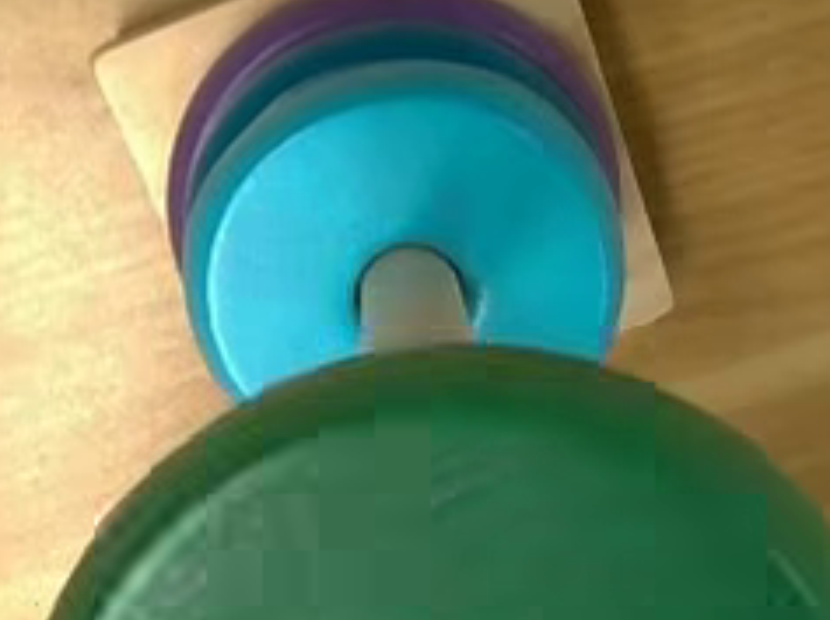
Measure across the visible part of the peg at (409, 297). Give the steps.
Physical size ≈ 1.5 cm
Edges: (357, 303), (462, 292)
Size in the image = √((462 - 357)² + (303 - 292)²) = 106 px
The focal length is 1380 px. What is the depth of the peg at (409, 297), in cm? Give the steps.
Distance from the camera = focal length × physical size / size in the image = 1380 × 1.5 / 106 = 19.5 cm
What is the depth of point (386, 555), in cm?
8.3
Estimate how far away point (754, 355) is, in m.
0.287
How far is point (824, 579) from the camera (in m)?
0.084
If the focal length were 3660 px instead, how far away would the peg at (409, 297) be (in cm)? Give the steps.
Distance from the camera = focal length × physical size / size in the image = 3660 × 1.5 / 106 = 51.8 cm
